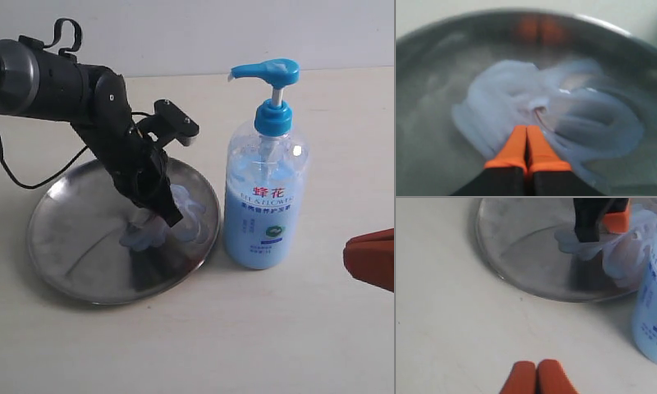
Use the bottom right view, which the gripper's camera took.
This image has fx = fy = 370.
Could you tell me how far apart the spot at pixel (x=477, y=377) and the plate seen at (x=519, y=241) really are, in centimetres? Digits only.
17.5

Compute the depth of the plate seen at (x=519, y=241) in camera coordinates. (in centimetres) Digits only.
45.6

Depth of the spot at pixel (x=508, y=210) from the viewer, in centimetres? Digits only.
48.6

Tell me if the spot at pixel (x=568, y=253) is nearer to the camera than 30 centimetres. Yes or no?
No.

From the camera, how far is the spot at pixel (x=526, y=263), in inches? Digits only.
17.2

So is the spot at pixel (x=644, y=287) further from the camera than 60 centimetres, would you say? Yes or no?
No.

